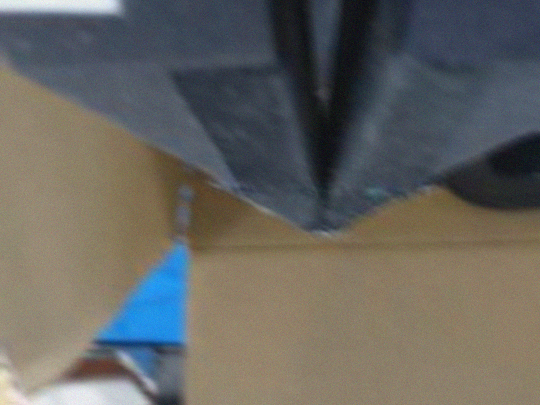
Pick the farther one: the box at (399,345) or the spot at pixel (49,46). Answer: The box at (399,345)
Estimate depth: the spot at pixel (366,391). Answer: Approx. 464 millimetres
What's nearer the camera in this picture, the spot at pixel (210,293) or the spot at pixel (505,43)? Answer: The spot at pixel (505,43)
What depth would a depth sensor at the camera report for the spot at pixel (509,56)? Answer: Approx. 76 millimetres
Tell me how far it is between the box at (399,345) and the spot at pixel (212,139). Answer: Approx. 380 millimetres
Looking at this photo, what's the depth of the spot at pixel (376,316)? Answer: Approx. 479 millimetres
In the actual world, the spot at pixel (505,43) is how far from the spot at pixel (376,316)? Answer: Approx. 411 millimetres
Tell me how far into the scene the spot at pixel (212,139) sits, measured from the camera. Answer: Approx. 104 millimetres
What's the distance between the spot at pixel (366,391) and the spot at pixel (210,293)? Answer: Approx. 89 millimetres
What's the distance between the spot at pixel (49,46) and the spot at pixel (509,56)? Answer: Approx. 34 millimetres
